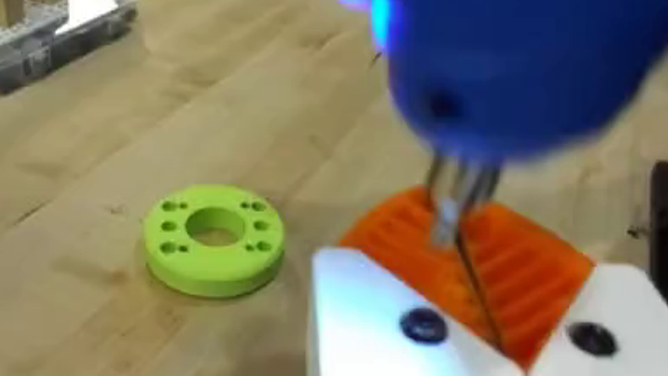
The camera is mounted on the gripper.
### Looking at this photo, what's the depth of point 401,144?
56.3 centimetres

### Estimate the camera's range to point 370,139.
56.0 centimetres

### I'd like the distance from the camera to point 33,75.
54.8 centimetres

### Point 61,21 vs point 172,12: is the first one farther from the camera?
no

### Checking: how far is point 233,250 from my camera right now?
38.9 centimetres

### Say the depth of point 200,25.
71.3 centimetres

